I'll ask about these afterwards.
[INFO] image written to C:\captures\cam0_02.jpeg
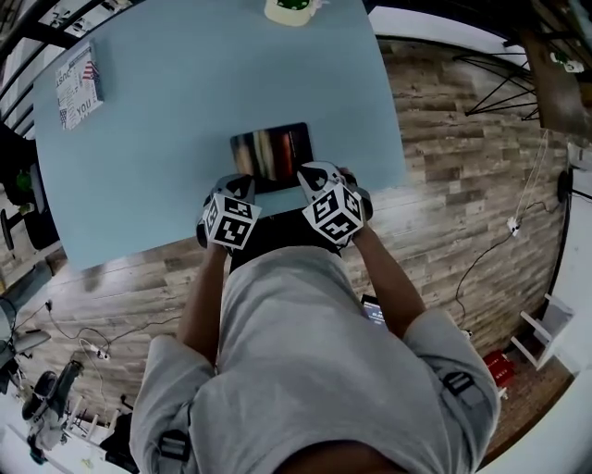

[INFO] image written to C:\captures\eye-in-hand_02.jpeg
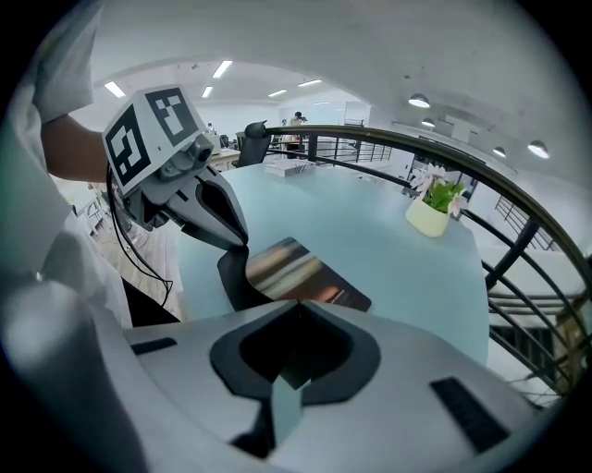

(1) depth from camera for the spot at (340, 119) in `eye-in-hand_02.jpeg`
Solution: roughly 422.7 centimetres
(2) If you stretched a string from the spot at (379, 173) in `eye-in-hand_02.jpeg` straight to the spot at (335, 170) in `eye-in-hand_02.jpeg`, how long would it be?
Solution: roughly 25.0 centimetres
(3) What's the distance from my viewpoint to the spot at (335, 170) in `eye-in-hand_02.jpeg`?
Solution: roughly 75.7 centimetres
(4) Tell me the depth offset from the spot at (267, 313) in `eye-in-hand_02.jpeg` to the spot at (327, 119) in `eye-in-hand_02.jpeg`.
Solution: roughly 439.0 centimetres
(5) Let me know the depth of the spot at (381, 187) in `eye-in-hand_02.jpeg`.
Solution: roughly 57.3 centimetres
